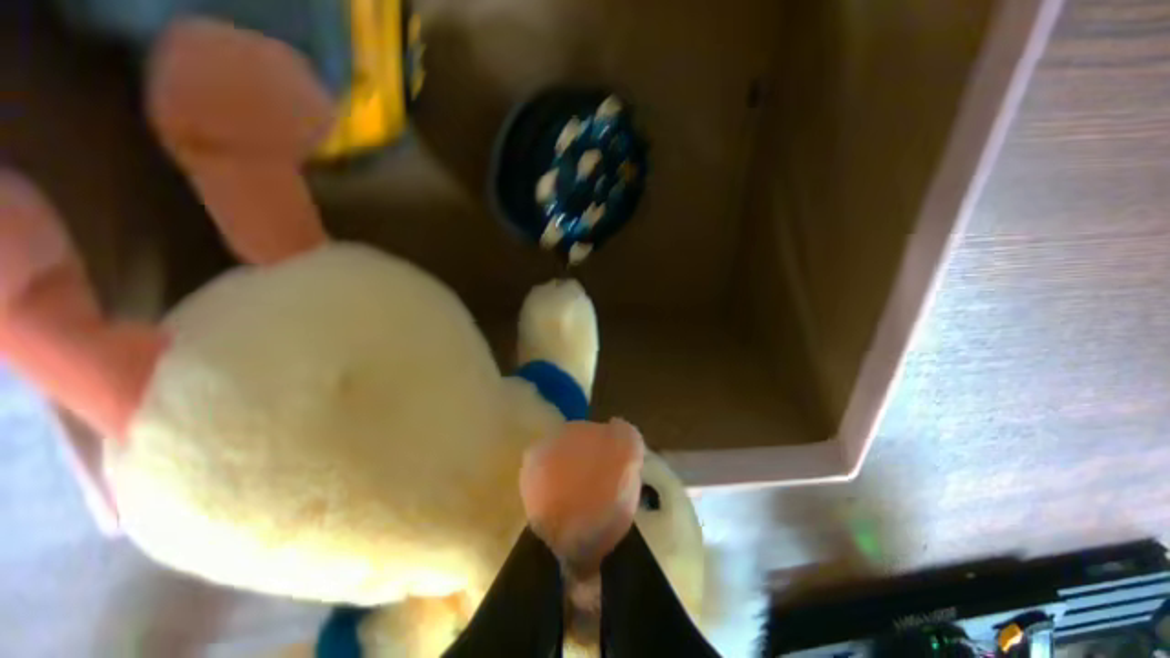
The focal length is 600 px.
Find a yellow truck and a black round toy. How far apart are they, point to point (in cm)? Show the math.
Yellow truck: pixel (375, 75), depth ≈ 14.8 cm
Black round toy: pixel (571, 167), depth ≈ 17.8 cm
Offset in the image plane ≈ 5.1 cm
Depth offset = 17.8 − 14.8 = 3.0 cm
Distance = √(offset in the image plane² + depth offset²) = √(5.1² + 3.0²) = 5.9 cm
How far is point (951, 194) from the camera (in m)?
0.128
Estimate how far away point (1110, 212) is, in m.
0.259
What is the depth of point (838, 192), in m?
0.166
